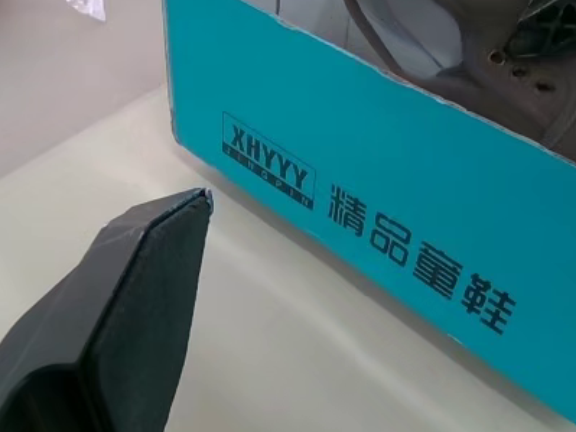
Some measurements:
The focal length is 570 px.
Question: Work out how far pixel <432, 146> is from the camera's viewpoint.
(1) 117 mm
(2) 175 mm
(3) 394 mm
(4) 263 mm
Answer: (2) 175 mm

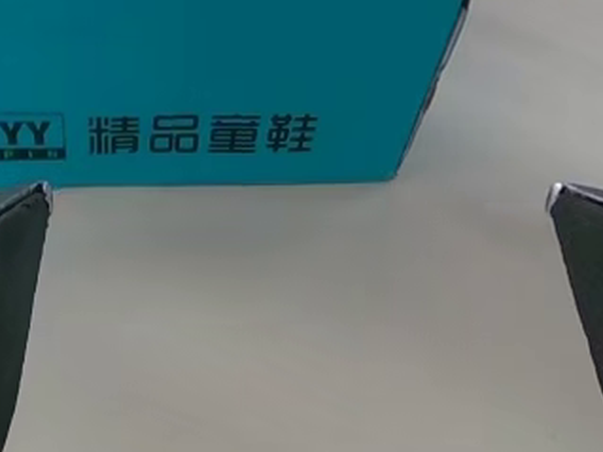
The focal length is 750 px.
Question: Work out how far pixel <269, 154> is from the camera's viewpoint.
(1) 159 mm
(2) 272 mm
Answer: (2) 272 mm

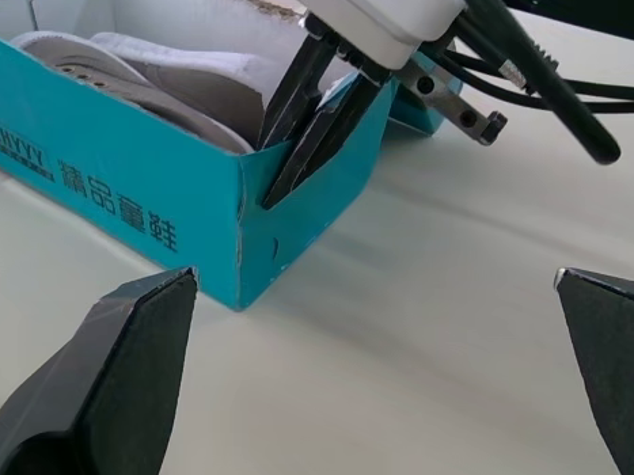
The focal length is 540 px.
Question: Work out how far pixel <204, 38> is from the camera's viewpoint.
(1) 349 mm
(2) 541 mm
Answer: (1) 349 mm

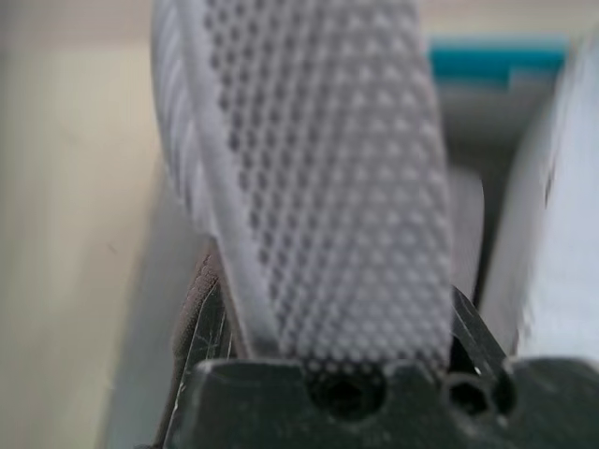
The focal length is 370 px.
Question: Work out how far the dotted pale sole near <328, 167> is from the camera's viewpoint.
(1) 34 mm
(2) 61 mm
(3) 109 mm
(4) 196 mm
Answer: (2) 61 mm

